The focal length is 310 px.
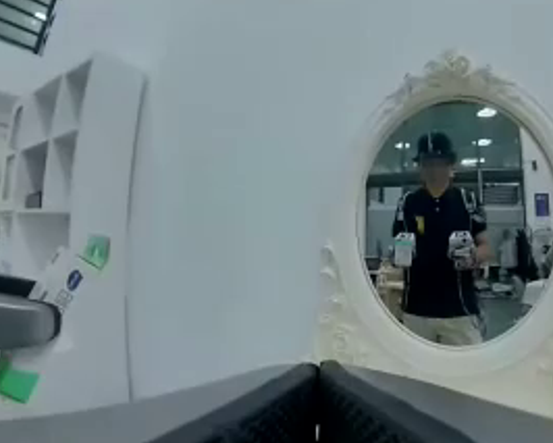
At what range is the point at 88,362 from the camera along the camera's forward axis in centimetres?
115.0

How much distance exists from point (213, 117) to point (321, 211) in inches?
20.73

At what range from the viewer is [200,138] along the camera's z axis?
1.075m

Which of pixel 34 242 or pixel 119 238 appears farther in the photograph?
pixel 34 242

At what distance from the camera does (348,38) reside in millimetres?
784

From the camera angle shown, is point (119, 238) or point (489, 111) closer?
point (489, 111)

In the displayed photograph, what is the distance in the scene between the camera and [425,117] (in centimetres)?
67.1

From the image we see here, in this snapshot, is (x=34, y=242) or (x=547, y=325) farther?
(x=34, y=242)

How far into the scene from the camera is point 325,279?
2.551 ft

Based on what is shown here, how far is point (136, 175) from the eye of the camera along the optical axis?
128.1 cm

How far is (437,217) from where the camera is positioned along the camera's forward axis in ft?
2.162

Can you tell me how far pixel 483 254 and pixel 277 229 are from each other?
52.8 cm

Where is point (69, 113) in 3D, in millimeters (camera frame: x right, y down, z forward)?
(-937, -467, 1266)

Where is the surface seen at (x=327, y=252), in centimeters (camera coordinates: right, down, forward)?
(12.5, 7.8, 77.2)

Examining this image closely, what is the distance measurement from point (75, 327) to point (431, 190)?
131.4cm

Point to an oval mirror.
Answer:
(454,202)

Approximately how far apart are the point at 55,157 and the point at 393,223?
1409 mm

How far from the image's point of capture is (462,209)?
63.0 centimetres
